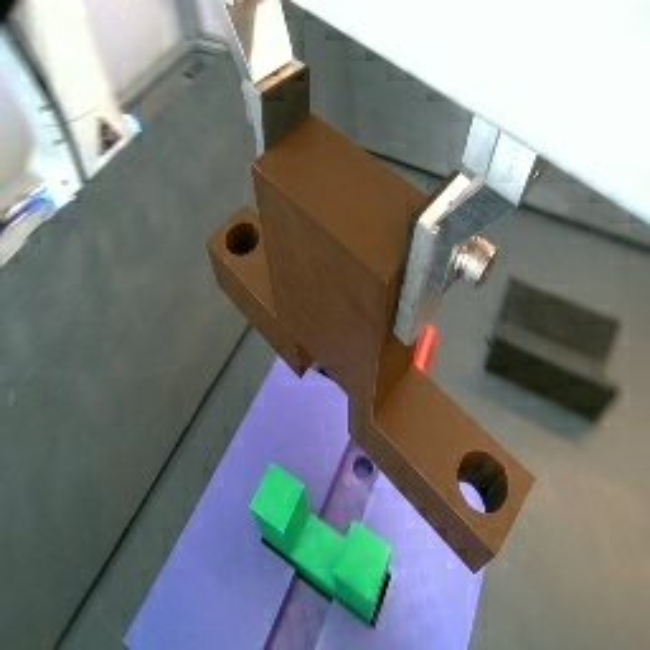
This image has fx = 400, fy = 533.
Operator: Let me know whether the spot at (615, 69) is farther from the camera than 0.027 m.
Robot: yes
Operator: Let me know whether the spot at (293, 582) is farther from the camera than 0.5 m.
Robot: no
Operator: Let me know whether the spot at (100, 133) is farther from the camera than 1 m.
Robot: no
